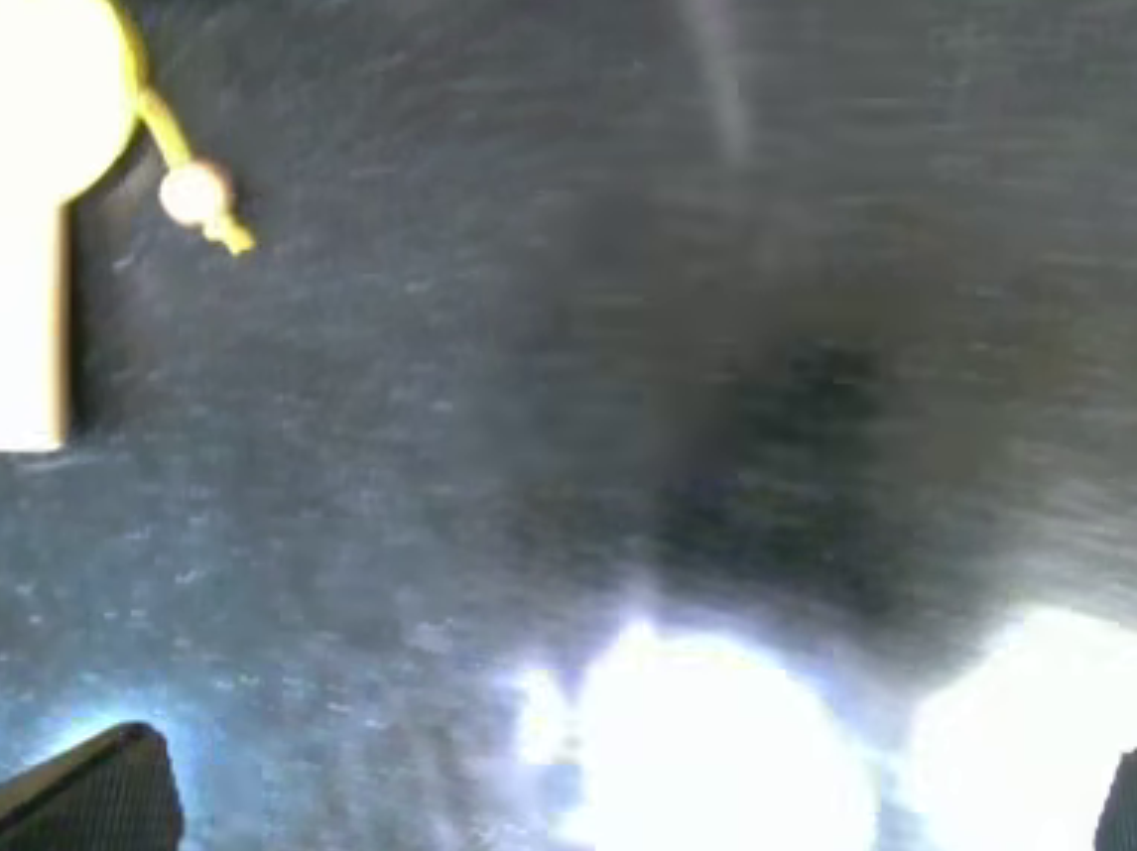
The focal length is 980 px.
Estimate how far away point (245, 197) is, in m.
0.20
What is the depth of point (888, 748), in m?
0.19
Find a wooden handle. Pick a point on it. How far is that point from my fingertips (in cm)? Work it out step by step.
Where the fingertips would meet: at (640, 752), depth ≈ 9.9 cm
Wooden handle: at (19, 224), depth ≈ 19.3 cm
Ahead = object depth - fingertip depth = 19.3 - 9.9 = 9.4 cm
Right of the fingertips ≈ -12.4 cm
Down from the fingertips ≈ -7.6 cm
Distance = √(ahead² + right² + down²) = √(9.4² + (-12.4)² + (-7.6)²) = 17.3 cm
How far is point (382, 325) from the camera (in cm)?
19.5
